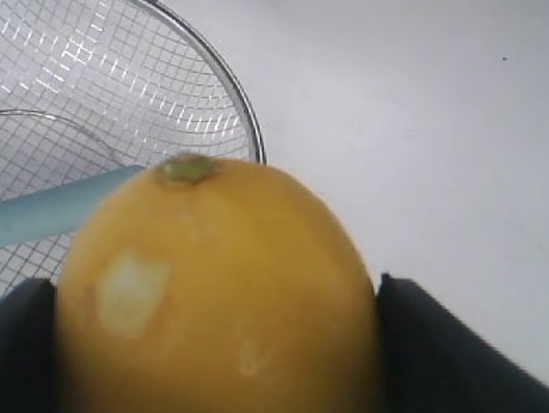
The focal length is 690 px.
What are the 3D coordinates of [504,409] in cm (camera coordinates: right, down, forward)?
(2.5, 2.2, 8.3)

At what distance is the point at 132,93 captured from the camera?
13.33 inches

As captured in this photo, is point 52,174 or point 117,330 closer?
point 117,330

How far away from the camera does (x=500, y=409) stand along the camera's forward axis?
8.3 cm

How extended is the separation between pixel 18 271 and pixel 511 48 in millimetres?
395

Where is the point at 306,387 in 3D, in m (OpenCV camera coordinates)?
(0.004, 0.024, 0.098)

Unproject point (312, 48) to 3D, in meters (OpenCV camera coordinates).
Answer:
(0.025, -0.104, 0.452)

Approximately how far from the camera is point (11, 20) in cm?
31.8

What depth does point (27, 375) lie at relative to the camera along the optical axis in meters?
0.10

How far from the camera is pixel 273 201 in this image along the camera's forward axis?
108 mm

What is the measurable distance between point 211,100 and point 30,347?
0.23 metres

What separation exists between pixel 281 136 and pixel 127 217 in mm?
302

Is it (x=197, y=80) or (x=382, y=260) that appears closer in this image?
(x=197, y=80)

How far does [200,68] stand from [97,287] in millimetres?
234

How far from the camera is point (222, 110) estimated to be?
0.32m

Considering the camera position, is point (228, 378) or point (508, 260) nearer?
point (228, 378)

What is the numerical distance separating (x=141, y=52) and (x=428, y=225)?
191 millimetres

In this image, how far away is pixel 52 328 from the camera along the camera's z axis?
0.11m

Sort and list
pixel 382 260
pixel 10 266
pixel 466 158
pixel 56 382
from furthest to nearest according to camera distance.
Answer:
1. pixel 466 158
2. pixel 382 260
3. pixel 10 266
4. pixel 56 382

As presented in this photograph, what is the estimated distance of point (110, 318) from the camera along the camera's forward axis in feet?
0.32

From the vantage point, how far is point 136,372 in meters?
0.10

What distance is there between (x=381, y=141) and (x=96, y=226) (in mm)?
339

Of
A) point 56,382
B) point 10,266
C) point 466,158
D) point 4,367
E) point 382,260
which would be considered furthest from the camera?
point 466,158
